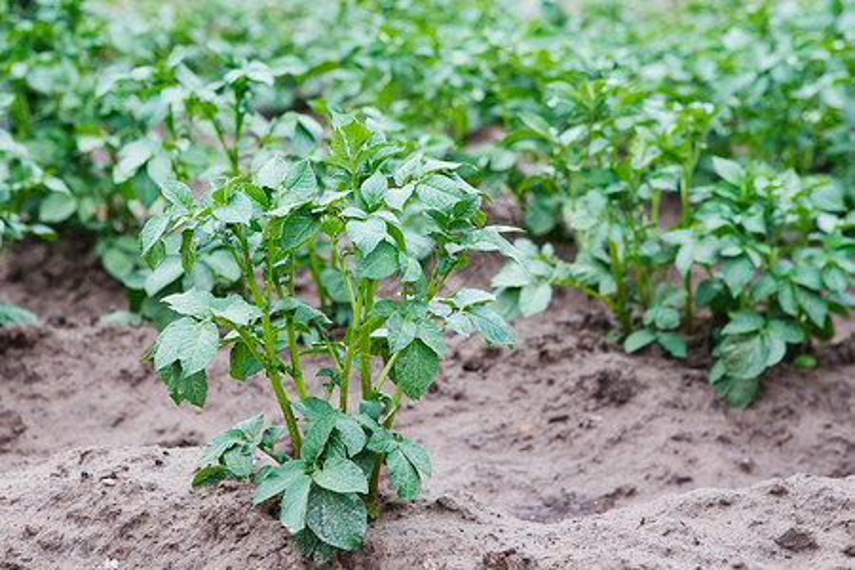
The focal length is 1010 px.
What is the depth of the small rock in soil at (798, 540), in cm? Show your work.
Edges: (775, 542), (814, 536)
Physical size ≈ 9.1 cm
Size in the image = √((814 − 775)² + (542 − 536)²) = 39 px
Depth = focal length × physical size / size in the image = 1010 × 9.1 / 39 = 235.7 cm
